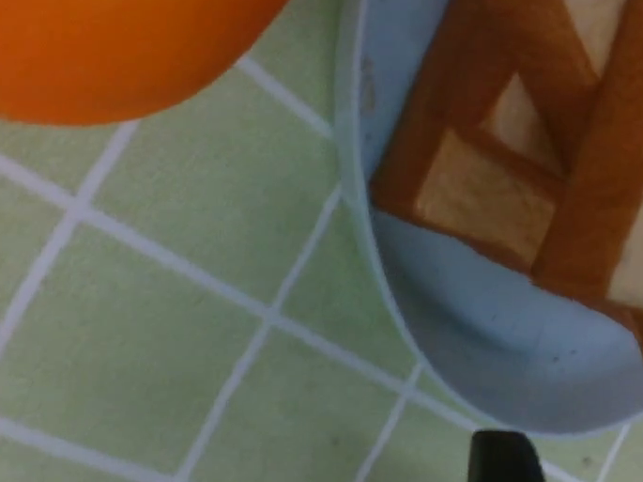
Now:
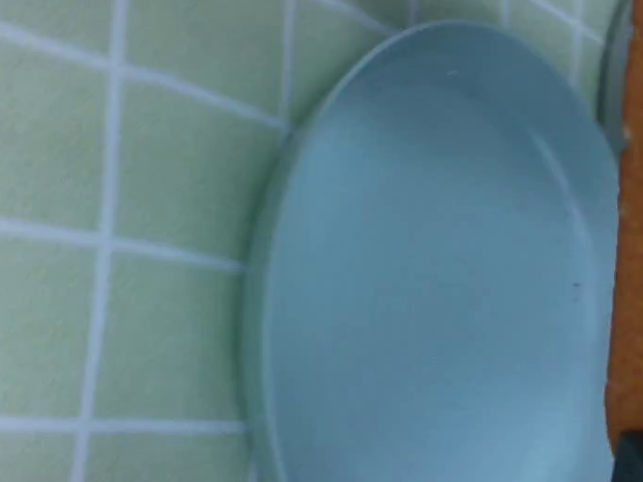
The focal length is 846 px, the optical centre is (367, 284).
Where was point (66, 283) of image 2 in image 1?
out of view
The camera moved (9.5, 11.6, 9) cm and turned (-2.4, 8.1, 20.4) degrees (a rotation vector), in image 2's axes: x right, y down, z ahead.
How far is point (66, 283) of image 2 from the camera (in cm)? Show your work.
Same point in image 1: out of view, so can't triangulate
Depth by eye ≈ 17.8 cm
